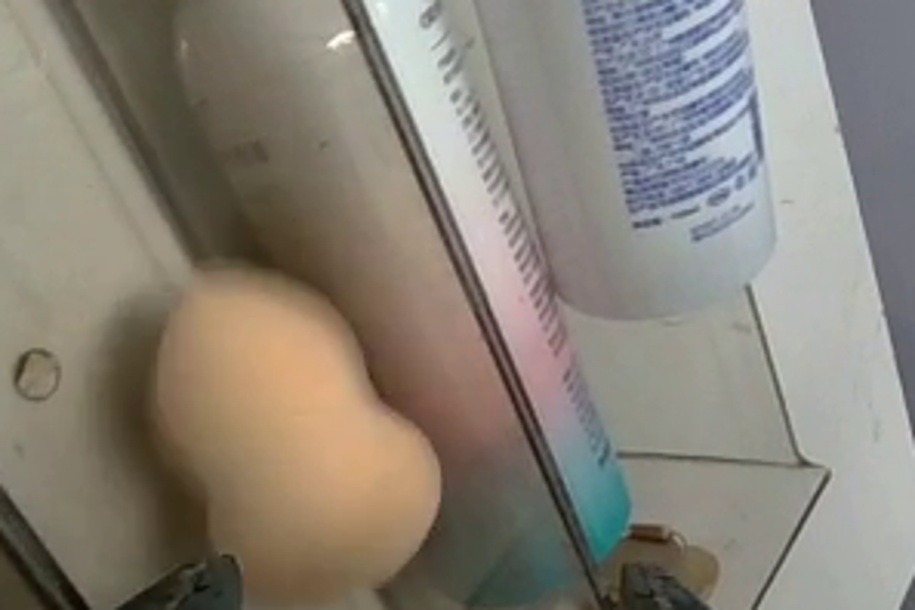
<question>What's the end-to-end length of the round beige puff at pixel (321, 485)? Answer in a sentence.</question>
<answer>The object referred to as the round beige puff at pixel (321, 485) is roughly 5.6 cm long.</answer>
